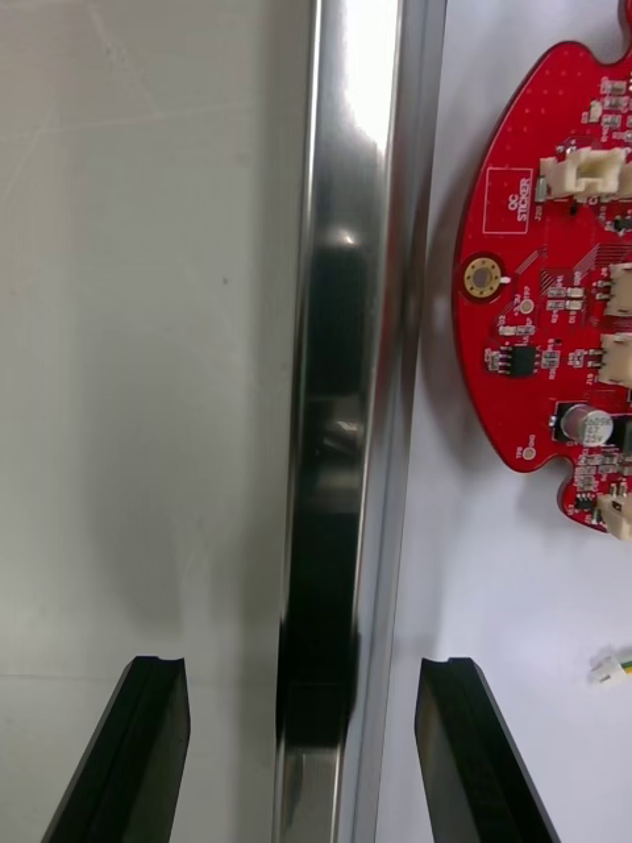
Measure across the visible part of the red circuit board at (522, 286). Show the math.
Physical size ~ 2.5 cm
Edge pixels: (453, 286), (607, 286)
Size in the image = 607 - 453 = 154 px
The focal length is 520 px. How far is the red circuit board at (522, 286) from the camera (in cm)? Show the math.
Depth = focal length * physical size / size in the image = 520 * 2.5 / 154 = 8.4 cm
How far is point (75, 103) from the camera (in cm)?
9.0
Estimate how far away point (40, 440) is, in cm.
10.5
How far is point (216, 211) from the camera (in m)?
0.093
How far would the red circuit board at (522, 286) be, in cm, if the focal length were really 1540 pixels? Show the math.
Depth = focal length * physical size / size in the image = 1540 * 2.5 / 154 = 25.0 cm
